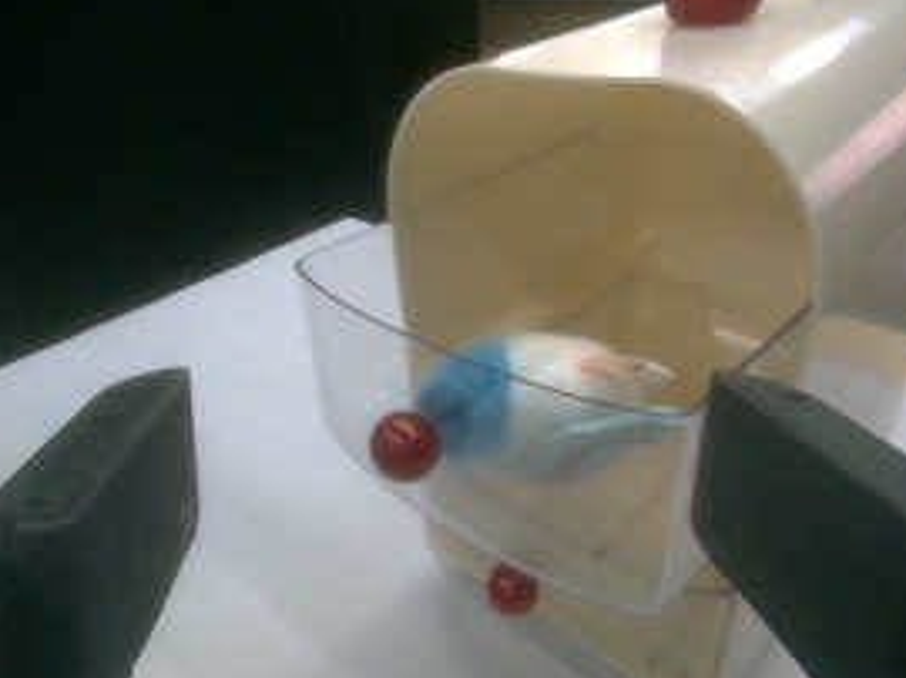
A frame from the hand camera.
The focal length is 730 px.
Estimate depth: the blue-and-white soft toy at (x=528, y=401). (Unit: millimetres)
152 millimetres
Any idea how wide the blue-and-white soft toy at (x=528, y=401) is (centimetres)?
3.5 centimetres
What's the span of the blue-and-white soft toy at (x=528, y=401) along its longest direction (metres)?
0.055 metres
